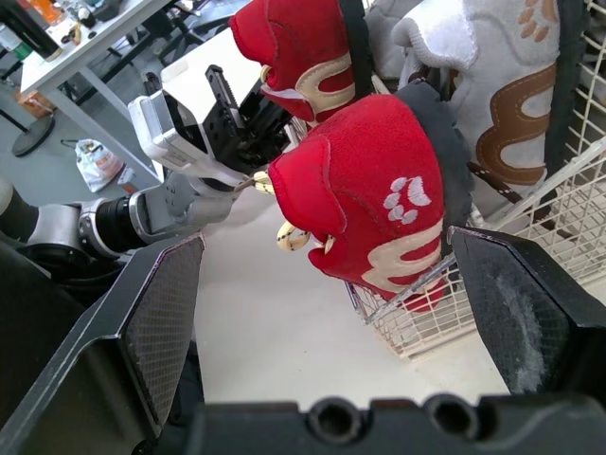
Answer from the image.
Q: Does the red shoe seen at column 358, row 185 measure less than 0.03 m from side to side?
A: no
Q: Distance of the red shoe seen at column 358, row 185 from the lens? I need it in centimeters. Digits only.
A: 13.2
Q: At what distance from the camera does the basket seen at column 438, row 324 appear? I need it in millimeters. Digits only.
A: 251
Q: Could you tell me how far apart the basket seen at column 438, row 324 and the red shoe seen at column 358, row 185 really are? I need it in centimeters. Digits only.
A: 16.1
